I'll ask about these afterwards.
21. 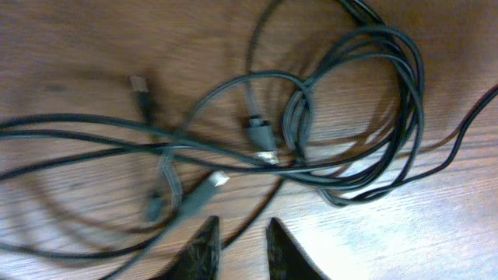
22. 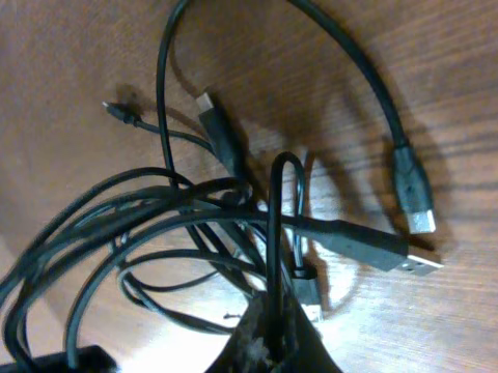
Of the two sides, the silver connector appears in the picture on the right.
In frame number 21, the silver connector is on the left.
